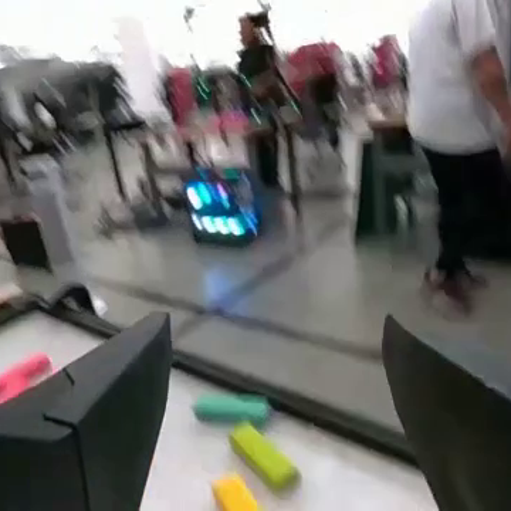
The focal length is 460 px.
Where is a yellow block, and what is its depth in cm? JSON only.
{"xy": [232, 483], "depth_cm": 37.9}
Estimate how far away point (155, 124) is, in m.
3.328
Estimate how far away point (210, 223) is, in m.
2.950
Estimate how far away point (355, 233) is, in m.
2.811
